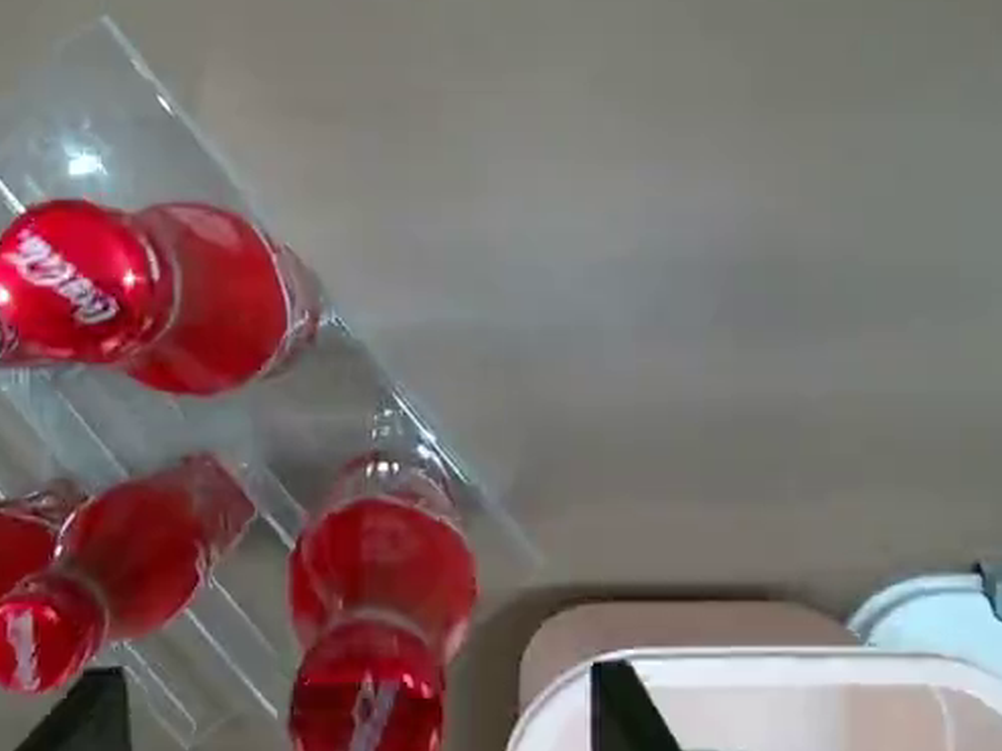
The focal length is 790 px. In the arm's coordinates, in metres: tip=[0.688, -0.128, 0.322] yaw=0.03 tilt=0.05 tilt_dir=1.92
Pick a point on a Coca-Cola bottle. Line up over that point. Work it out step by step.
Coca-Cola bottle: pixel (367, 644)
Spot straight below the gripper: (366, 668)
Error right in the picture ≈ 0.001 m
Error up in the picture ≈ 0.010 m
Picture right, in the arm's axes = (cos(yaw), sin(yaw)) = (cos(0.03), sin(0.03)) = (1.000, 0.030)
Picture up, in the arm's axes = (-sin(yaw), cos(yaw)) = (-0.030, 1.000)
Move = error right · picture right + error up · picture up = 0.001 · (1.000, 0.030) + 0.010 · (-0.030, 1.000) = (0.001, 0.010) m
Target = tip + move = (0.688, -0.128) + (0.001, 0.010) = (0.689, -0.118) m
Distance to move = √(0.001² + 0.010²) = 0.010 m
Lined up already (within 0.02 m)? 0.010 < 0.02, so yes
